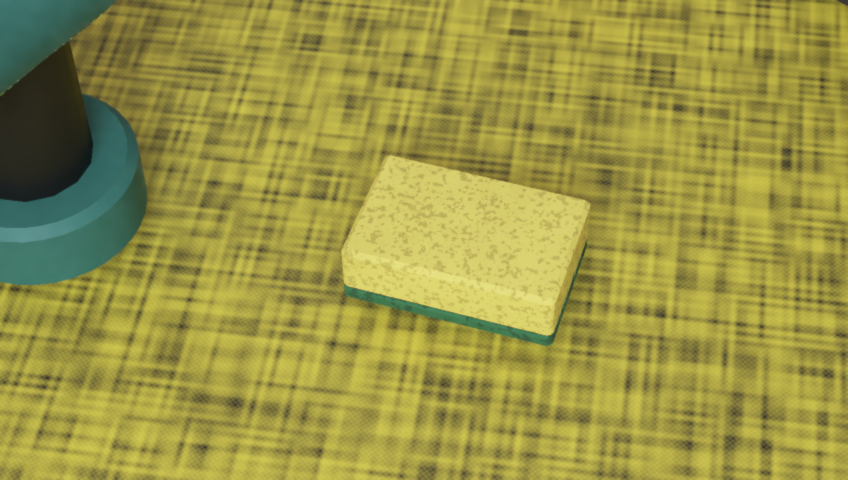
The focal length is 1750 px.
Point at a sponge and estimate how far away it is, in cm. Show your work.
Location: (466, 249)
Opposite edges: (355, 220), (576, 275)
Span in the image = √((576 - 355)² + (275 - 220)²) = 228 px
Real span ≈ 9.1 cm
Distance = focal length · real span / span in the image = 1750 · 9.1 / 228 = 69.8 cm
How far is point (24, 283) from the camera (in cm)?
71.3
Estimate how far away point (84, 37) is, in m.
0.815
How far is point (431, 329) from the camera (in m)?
0.700
